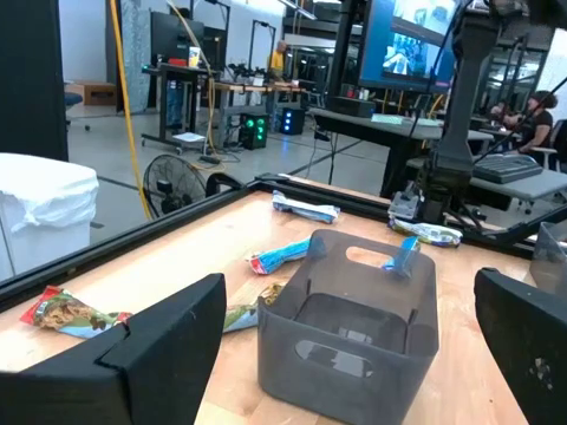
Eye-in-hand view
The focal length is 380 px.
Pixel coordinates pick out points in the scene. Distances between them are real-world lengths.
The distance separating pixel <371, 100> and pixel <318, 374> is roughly 4 ft.
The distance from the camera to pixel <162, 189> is 7 ft.
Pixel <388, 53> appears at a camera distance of 4 ft.
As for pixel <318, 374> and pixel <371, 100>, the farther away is pixel <371, 100>.
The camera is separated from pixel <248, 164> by 12 ft.
